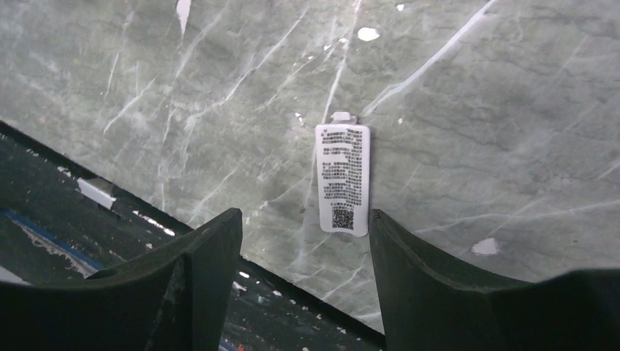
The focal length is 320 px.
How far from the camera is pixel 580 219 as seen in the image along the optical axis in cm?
12.7

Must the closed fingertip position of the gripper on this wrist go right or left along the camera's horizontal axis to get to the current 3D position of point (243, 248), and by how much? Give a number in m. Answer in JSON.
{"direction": "left", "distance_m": 0.036}

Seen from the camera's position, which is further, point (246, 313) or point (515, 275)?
point (246, 313)

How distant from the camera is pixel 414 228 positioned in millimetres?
149

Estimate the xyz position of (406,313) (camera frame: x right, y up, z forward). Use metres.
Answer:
(0.024, -0.037, 0.084)

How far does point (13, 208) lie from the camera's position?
0.23 metres

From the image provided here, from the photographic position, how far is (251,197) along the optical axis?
170mm

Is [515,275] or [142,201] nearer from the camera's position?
[515,275]

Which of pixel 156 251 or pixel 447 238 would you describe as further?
pixel 447 238

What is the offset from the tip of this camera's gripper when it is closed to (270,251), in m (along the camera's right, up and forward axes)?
(-0.020, -0.025, 0.029)

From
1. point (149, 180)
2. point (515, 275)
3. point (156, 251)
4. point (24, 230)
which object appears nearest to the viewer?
point (156, 251)

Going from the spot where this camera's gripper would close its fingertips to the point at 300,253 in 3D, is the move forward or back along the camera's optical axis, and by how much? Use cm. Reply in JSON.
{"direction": "forward", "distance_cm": 2.3}

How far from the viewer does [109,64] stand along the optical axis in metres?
0.17

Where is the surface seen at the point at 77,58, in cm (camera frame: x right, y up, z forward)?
(-13.4, 6.5, 17.6)

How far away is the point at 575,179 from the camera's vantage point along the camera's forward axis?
12.3 centimetres

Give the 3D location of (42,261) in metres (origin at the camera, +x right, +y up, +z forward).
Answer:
(-0.204, -0.065, 0.235)

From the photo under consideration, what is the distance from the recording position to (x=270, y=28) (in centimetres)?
14.0

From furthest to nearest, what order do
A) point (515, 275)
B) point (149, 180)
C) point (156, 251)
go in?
point (149, 180), point (515, 275), point (156, 251)

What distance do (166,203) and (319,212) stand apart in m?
0.10

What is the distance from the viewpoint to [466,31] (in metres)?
0.12

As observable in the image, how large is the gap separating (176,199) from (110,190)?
0.05m

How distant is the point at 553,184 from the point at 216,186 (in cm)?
15.9

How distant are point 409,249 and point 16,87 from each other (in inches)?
9.89

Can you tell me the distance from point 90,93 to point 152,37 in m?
0.06

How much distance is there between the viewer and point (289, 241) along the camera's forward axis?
0.564ft

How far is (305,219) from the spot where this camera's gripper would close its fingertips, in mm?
16

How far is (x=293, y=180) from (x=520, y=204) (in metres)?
0.10
